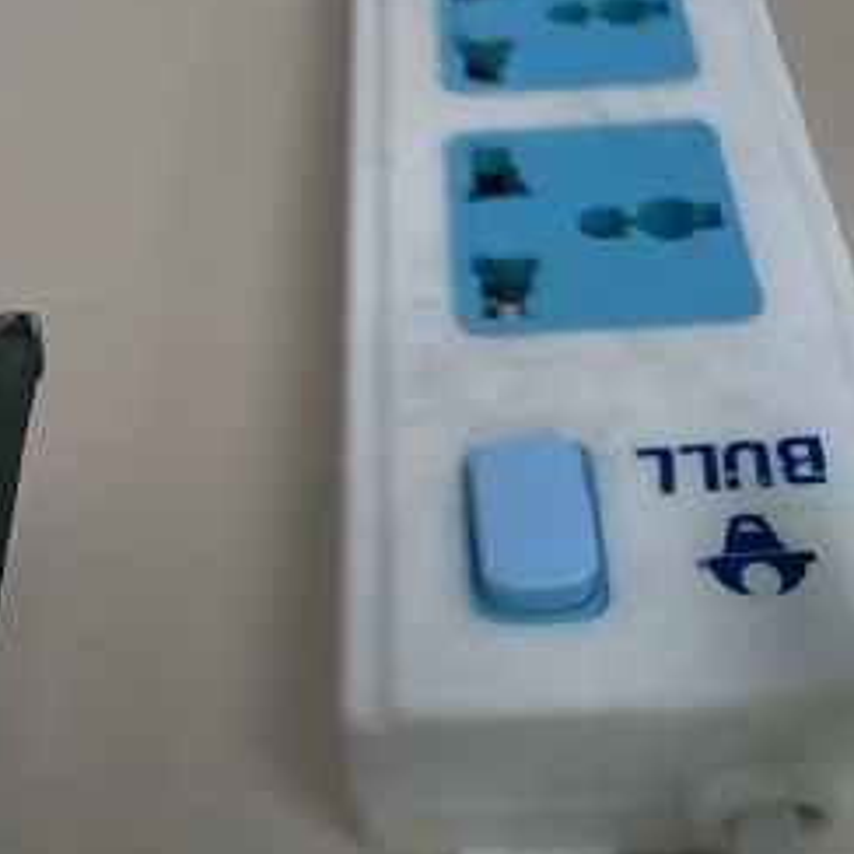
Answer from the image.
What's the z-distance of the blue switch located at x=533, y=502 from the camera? It's roughly 0.127m from the lens.
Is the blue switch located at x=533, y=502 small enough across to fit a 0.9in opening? Yep
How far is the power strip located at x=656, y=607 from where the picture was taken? The depth is 0.122m.
